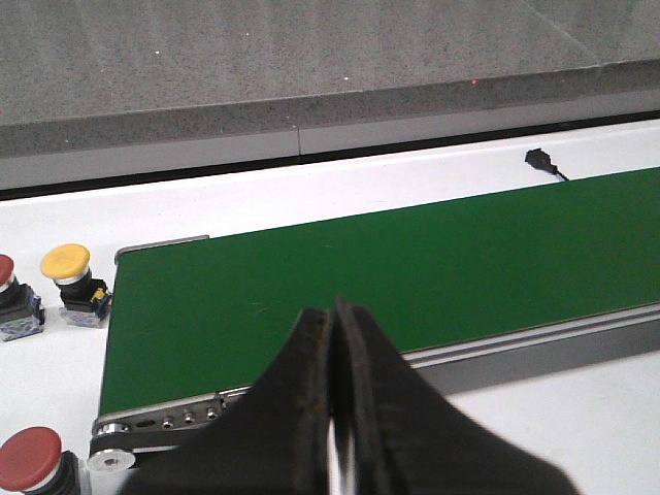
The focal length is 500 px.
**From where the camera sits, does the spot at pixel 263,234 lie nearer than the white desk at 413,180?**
yep

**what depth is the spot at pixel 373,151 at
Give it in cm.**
about 65.1 centimetres

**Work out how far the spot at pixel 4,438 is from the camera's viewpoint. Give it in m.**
about 0.384 metres

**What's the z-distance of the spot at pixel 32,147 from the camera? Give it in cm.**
about 56.3 centimetres

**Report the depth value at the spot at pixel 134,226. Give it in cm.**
about 55.9 centimetres

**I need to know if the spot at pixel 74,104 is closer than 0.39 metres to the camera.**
nope

